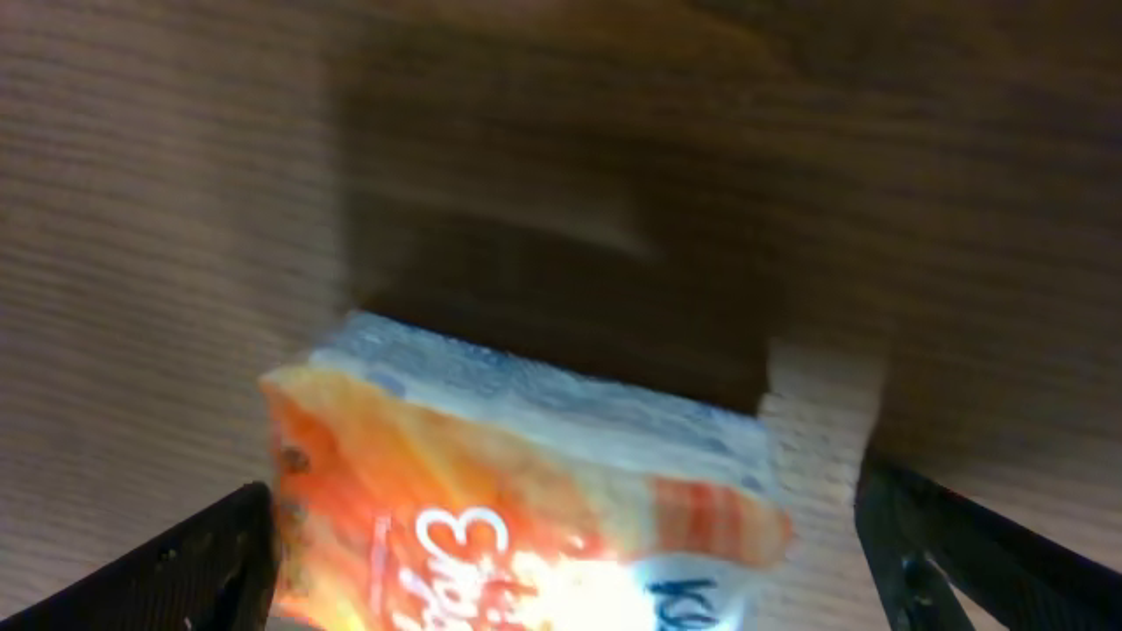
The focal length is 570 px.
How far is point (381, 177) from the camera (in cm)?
9.2
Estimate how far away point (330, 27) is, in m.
0.085
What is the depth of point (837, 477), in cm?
9.8
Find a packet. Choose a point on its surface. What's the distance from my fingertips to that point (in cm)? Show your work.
Where the fingertips would meet: at (554, 522), depth ≈ 9.5 cm
Packet: at (516, 496), depth ≈ 7.6 cm
Forward = object depth - fingertip depth = 7.6 - 9.5 = -1.9 cm
Right of the fingertips ≈ -0.5 cm
Down from the fingertips ≈ -1.0 cm
Straight-line distance = √(forward² + right² + down²) = √((-1.9)² + (-0.5)² + (-1.0)²) = 2.2 cm
